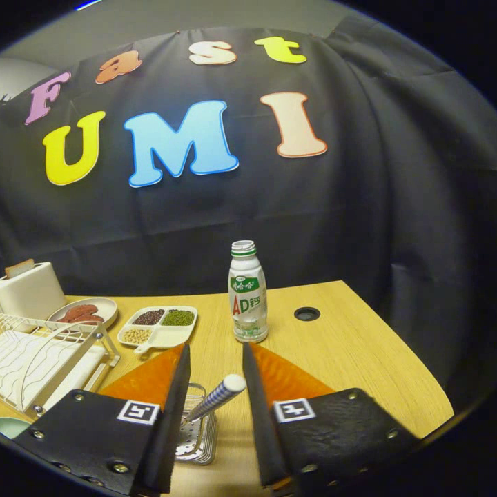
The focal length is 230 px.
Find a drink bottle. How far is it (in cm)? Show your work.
Pixel: (248, 293)
Endpoints: (228, 292), (266, 290)
Span in the image = √((266 − 228)² + (292 − 290)²) = 38 px
Actual span ≈ 5.9 cm
Distance from the camera = focal length × actual span ÷ span in the image = 230 × 5.9 ÷ 38 = 35.7 cm
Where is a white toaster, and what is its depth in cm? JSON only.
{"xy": [27, 290], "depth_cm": 42.7}
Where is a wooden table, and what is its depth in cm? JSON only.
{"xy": [358, 359], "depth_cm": 27.4}
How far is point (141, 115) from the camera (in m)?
0.600
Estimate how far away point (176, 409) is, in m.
0.073
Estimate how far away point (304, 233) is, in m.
0.662
